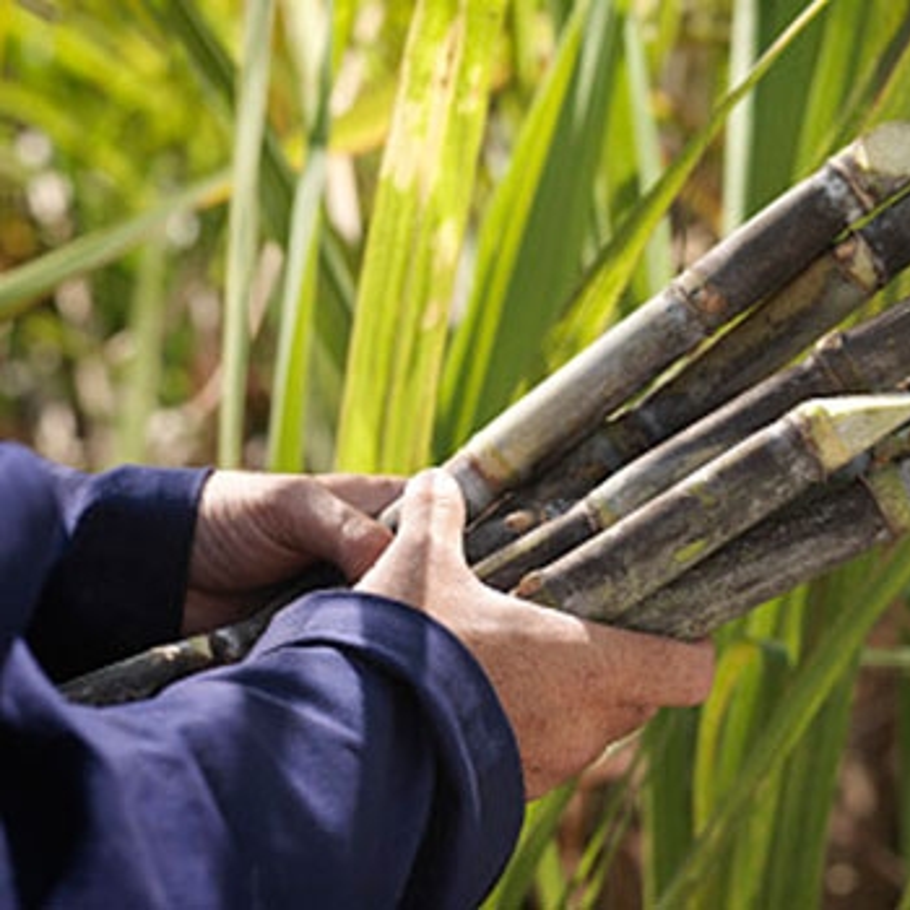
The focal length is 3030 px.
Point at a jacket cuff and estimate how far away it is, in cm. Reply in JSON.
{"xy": [438, 695], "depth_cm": 124.5}
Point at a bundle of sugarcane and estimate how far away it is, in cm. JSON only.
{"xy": [752, 427], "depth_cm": 137.6}
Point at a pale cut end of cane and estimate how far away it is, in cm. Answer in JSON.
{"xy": [856, 422], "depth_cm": 129.3}
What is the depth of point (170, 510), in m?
1.45
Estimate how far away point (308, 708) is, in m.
1.21
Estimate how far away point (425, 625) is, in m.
1.27
